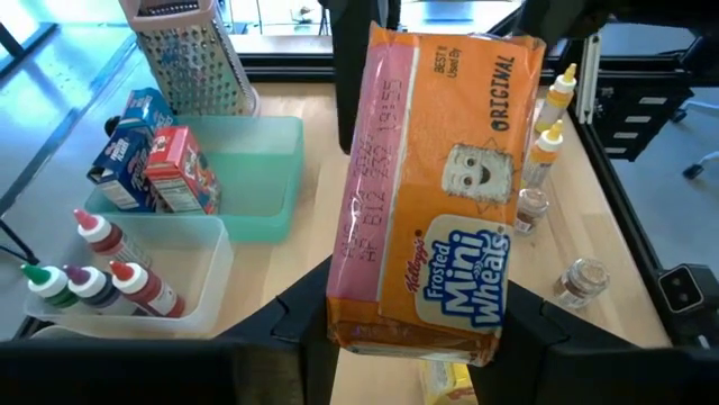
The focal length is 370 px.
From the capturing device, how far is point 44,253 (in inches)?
57.31

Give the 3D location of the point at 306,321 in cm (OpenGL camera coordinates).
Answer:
(-1.0, -2.0, -6.5)

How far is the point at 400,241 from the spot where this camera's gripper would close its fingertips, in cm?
3.8

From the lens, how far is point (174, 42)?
1.674 feet

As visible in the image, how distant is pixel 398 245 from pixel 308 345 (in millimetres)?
26

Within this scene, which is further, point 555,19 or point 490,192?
point 555,19

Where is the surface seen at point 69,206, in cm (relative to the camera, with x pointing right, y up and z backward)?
(-131.6, -0.1, -161.1)

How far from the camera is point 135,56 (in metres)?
2.44

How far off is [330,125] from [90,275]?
0.41m

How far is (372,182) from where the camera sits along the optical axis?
75 millimetres

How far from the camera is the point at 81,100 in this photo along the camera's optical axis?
2.14 m

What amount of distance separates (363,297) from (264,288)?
1.324 feet

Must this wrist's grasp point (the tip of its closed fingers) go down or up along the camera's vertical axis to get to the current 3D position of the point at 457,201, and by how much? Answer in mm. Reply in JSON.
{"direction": "up", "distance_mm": 20}

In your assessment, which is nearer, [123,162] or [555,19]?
[555,19]

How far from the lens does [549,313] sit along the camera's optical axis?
69 mm

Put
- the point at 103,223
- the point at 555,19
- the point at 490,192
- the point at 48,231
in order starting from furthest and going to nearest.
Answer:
the point at 48,231, the point at 103,223, the point at 555,19, the point at 490,192

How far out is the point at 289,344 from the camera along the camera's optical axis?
0.06 metres

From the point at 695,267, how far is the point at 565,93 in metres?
0.28

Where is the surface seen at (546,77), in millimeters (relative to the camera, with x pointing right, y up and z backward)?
(349, 245, -685)

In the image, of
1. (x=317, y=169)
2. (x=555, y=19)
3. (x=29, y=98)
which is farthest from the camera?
(x=29, y=98)

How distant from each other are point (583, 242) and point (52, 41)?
3507 millimetres

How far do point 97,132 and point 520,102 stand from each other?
7.888 ft

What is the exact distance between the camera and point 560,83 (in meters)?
0.54

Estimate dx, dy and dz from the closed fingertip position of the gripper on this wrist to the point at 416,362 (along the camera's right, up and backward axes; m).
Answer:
(0.048, -0.151, -0.285)

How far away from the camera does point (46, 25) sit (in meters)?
2.72

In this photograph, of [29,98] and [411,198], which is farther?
[29,98]

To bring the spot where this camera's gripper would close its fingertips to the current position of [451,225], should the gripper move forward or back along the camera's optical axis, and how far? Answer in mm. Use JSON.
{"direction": "back", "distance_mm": 37}
